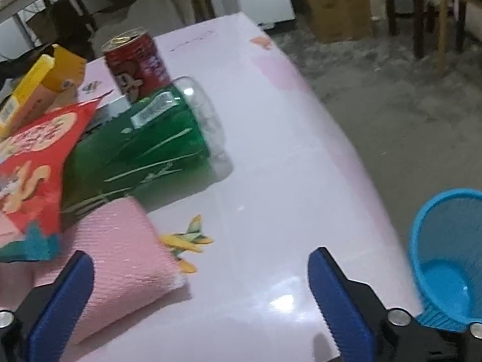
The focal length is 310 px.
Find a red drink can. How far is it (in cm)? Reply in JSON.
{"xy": [137, 63], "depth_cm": 33.4}
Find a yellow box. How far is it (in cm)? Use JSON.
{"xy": [43, 83], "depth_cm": 32.5}
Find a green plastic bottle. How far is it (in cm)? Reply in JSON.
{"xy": [140, 150], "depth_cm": 23.8}
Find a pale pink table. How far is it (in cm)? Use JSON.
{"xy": [277, 155], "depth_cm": 27.3}
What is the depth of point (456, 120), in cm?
78.7
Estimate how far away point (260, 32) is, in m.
0.499
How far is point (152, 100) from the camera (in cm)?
24.4
